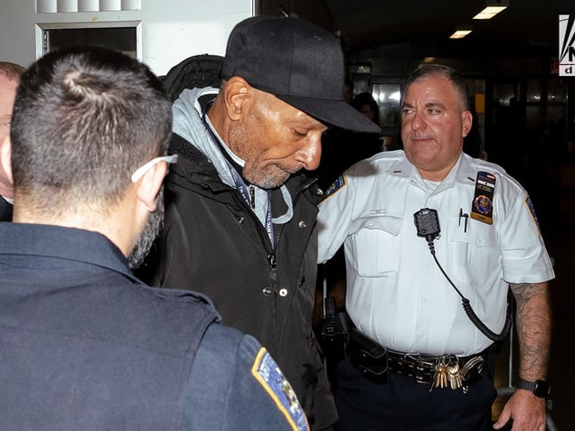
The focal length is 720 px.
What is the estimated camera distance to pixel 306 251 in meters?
2.08

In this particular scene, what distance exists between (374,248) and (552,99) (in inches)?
633

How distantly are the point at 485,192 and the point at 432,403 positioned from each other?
785mm

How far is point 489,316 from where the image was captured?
259 centimetres

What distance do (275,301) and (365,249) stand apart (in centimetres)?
79

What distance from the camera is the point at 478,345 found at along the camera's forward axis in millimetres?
2577

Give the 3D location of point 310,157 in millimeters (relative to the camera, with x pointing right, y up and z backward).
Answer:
(60, 150, -1864)

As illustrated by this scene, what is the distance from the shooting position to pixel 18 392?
911 millimetres

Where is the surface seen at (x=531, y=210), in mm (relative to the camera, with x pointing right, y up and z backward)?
(907, 17, -2715)

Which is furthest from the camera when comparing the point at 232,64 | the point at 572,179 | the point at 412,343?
the point at 572,179

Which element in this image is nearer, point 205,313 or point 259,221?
point 205,313

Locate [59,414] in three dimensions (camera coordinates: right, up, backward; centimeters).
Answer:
(-29, -26, -91)

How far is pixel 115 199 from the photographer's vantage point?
104 centimetres

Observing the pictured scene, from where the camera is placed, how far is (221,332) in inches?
39.3

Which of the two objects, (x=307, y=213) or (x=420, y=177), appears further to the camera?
(x=420, y=177)

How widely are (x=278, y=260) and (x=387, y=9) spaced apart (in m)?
10.3

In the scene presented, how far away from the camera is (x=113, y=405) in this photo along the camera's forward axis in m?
0.91

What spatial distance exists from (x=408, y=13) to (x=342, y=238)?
33.4 ft

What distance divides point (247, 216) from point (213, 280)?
0.63ft

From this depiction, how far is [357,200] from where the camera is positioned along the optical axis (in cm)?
270

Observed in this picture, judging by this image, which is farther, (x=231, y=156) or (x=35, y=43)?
(x=35, y=43)

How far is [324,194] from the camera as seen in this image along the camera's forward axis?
244 cm

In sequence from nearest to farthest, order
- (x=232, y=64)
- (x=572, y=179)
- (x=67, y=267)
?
(x=67, y=267) < (x=232, y=64) < (x=572, y=179)
